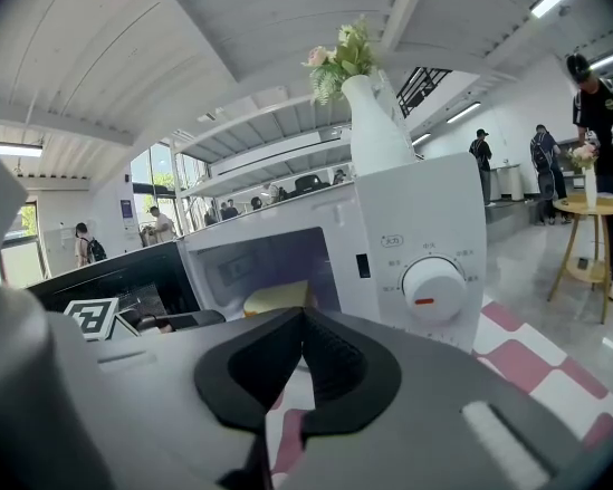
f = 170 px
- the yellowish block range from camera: 12.9 inches.
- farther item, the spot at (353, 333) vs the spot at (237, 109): The spot at (237, 109).
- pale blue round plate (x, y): Pale blue round plate not visible.
